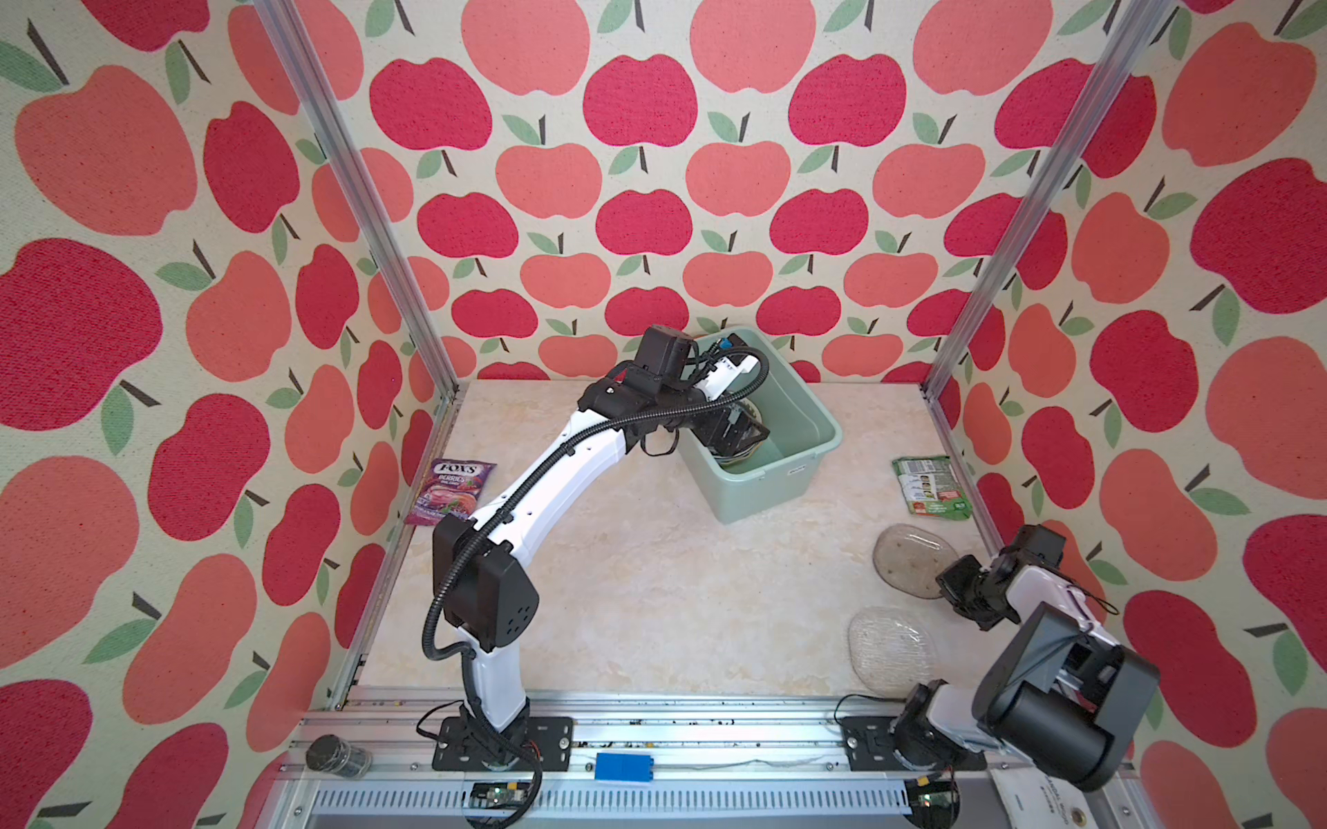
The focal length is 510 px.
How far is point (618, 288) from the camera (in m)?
1.078
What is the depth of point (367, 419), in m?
0.927
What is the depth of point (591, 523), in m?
0.999
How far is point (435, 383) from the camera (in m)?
1.236
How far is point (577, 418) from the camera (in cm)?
56.6
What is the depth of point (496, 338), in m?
1.169
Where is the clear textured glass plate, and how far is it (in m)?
(865, 638), 0.854 m
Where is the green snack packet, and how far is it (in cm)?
(946, 497), 102.1 cm
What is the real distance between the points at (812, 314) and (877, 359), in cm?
22.4
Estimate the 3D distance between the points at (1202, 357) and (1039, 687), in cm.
51.6
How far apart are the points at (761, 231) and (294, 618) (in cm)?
103.0
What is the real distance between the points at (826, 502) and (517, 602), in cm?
71.6
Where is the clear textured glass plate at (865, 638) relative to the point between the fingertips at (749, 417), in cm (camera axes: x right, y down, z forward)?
21.0, 37.0, 8.5
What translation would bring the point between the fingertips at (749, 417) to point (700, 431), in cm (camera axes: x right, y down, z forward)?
-7.9, 2.1, -6.2
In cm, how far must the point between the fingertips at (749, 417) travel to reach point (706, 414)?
10.9
